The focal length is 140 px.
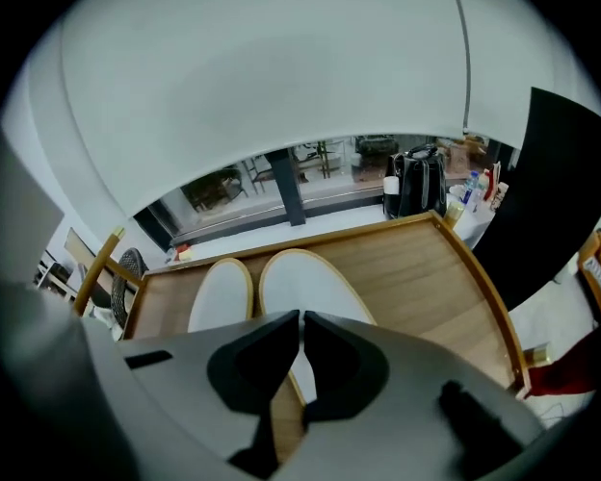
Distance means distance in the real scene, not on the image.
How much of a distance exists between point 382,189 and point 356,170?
213 mm

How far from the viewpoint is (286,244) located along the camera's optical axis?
22.5 centimetres

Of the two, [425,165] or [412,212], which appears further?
[412,212]

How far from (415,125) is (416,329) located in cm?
63.9

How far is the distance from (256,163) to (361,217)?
649 millimetres

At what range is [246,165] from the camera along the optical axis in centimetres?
79.4

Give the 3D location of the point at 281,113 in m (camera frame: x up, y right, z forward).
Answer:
(0.380, -0.057, 0.352)

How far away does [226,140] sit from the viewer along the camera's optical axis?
389mm

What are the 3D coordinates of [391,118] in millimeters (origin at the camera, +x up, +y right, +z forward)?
(412, 306, 354)

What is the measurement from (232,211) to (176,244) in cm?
45.4

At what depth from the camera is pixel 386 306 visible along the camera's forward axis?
0.467 ft

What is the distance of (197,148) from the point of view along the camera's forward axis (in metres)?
0.389

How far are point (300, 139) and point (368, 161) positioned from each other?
1.797 ft

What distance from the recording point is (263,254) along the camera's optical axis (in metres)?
0.228

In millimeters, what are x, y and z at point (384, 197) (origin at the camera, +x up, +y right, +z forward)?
(183, 359, 555)

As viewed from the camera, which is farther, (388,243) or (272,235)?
(272,235)

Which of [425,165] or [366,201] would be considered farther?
[366,201]

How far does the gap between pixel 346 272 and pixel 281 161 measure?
0.478 meters

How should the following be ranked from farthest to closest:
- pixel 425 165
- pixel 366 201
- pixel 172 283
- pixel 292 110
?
pixel 366 201
pixel 425 165
pixel 292 110
pixel 172 283

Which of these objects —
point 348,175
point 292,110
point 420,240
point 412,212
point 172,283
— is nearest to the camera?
point 420,240

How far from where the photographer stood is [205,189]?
942mm

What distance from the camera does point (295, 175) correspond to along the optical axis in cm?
55.1

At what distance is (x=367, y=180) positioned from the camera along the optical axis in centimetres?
80.4
